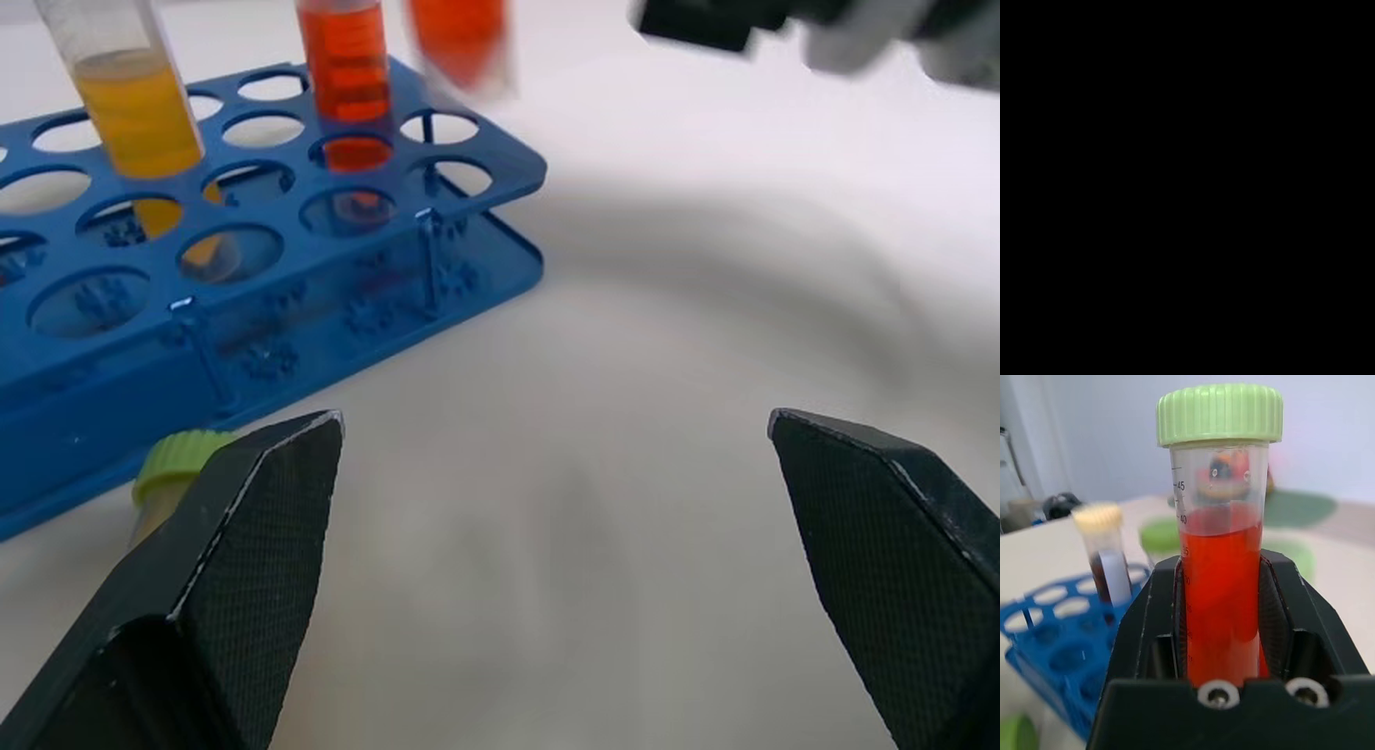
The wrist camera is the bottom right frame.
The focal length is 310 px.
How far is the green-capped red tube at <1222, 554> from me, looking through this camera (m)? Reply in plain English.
The scene depth at the green-capped red tube at <1222, 554> is 0.082 m.
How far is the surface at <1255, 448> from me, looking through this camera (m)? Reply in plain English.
The scene depth at the surface at <1255, 448> is 0.074 m.
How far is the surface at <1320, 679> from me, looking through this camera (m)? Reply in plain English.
The scene depth at the surface at <1320, 679> is 0.064 m.
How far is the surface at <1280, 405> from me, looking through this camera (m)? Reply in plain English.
The scene depth at the surface at <1280, 405> is 0.074 m.
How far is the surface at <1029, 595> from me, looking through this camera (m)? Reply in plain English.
The scene depth at the surface at <1029, 595> is 0.265 m.
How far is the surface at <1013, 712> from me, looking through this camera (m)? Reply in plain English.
The scene depth at the surface at <1013, 712> is 0.212 m.
